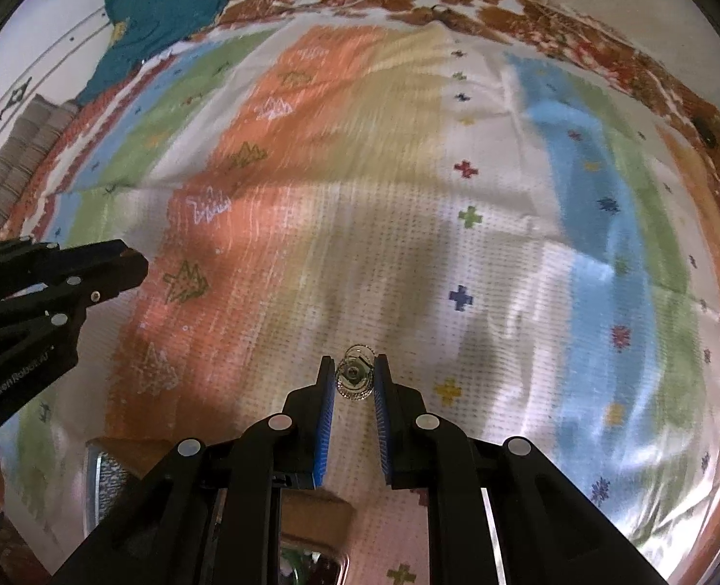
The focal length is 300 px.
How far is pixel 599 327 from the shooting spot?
6.37 inches

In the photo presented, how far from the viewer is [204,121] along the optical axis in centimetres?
25.6

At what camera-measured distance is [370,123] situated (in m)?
0.234

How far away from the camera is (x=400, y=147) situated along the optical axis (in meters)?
0.221

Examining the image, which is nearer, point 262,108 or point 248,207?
point 248,207

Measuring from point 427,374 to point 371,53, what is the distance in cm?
37.4

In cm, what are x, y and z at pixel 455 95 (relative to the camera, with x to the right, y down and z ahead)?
(10.0, -20.6, 25.0)

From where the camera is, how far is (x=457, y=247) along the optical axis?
18.4cm

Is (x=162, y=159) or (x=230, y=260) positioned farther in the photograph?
(x=162, y=159)

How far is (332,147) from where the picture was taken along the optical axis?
8.78 inches

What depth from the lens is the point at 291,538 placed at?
0.123 m

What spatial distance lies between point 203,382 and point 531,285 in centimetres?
22.0

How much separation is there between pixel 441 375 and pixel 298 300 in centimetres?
9.7

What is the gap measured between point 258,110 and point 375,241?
0.203 metres

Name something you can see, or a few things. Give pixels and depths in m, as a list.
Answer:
- round ornate gold earring (354, 376): 0.119 m
- mirrored lid (312, 550): 0.118 m

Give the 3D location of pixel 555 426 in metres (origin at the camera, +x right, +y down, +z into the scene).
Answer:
(0.122, 0.083, 0.143)

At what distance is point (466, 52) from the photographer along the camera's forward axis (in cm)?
28.7
